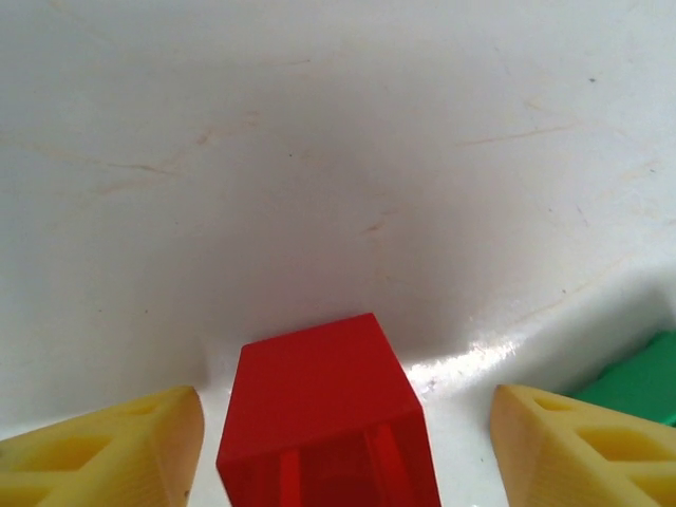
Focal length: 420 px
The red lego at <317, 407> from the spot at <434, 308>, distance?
4.5 cm
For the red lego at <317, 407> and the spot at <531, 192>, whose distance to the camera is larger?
the spot at <531, 192>
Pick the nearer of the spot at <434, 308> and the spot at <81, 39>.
the spot at <81, 39>
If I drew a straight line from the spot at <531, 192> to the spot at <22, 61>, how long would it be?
11.4 cm
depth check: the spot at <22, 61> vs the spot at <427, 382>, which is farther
the spot at <427, 382>
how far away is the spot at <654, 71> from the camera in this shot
9.7 cm
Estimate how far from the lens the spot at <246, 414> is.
7.3 cm
